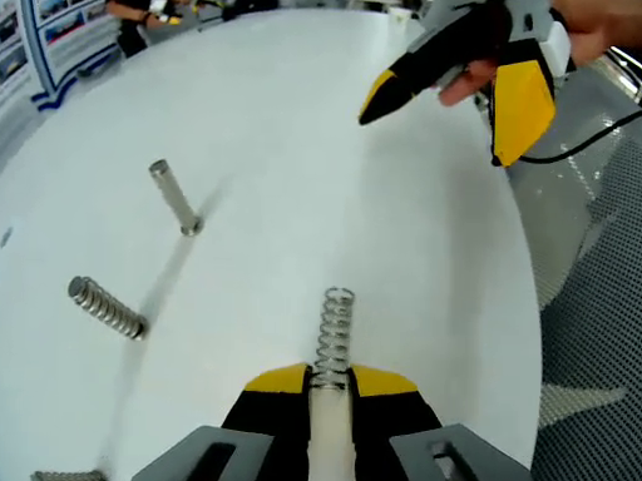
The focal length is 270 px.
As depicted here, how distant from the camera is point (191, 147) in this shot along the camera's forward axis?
0.23 m

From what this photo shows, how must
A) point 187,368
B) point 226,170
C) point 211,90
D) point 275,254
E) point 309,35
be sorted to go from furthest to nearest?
point 309,35
point 211,90
point 226,170
point 275,254
point 187,368

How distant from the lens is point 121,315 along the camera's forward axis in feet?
0.35

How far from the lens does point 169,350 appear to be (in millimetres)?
121

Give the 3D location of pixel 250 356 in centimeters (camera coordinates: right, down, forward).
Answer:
(-3.6, 5.8, 12.2)

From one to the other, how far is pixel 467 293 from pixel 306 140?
17.7cm

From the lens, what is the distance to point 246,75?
33.6 centimetres

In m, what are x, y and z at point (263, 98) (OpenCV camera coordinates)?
(-0.068, -0.169, 0.280)

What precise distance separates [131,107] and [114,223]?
29.0 centimetres

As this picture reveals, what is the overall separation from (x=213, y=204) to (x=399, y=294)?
0.456ft

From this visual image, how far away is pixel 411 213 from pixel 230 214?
125 millimetres

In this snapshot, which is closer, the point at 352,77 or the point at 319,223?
the point at 319,223

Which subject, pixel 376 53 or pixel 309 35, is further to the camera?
pixel 309 35

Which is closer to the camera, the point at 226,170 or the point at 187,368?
the point at 187,368

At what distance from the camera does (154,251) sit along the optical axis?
15.7 centimetres

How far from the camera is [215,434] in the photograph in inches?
2.04

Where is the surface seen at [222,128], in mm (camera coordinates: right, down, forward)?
(-101, -114, 242)

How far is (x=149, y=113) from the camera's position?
0.29 m

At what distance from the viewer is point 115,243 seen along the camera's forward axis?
0.16m

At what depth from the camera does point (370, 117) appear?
0.584 ft

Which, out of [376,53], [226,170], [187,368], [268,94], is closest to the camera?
[187,368]

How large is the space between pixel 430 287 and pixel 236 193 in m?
0.15

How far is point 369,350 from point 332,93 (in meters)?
0.28
